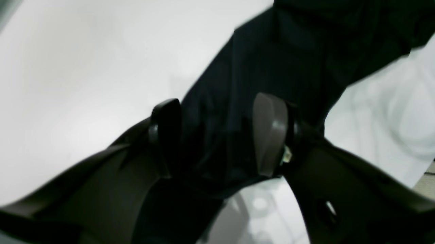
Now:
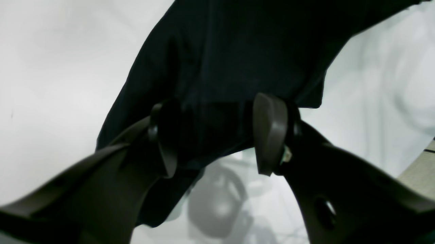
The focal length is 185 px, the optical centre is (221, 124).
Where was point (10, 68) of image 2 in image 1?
[74, 117]
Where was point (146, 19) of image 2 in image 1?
[181, 77]
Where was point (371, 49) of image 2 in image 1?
[363, 95]
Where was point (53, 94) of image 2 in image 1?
[105, 136]
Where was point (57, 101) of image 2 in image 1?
[107, 142]
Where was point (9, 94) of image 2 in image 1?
[70, 137]
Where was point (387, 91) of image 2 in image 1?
[382, 129]
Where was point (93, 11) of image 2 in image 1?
[141, 72]
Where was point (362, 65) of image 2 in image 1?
[357, 108]
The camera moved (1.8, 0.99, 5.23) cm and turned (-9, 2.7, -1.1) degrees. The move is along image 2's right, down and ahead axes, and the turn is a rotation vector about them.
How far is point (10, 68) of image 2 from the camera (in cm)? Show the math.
In image 1: (74, 117)
Lens distortion: too large to triangulate
Depth ≈ 23.6 cm
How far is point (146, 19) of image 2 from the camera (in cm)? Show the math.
In image 1: (181, 77)
Lens distortion: small
With the camera's turn undone = (181, 77) rotated by (9, -2.7, 1.1) degrees = (171, 43)
Disparity in x = 171 − 146 = 25 px
Pixels from centre = 171 − 221 = -50 px
Depth = (focal length × move right − pixels from centre × move ahead) / disparity = (185 × 1.8 − (-50) × 5.23) / 25 = (333 − (-261.5)) / 25 = 594.5 / 25 = 23.8 cm
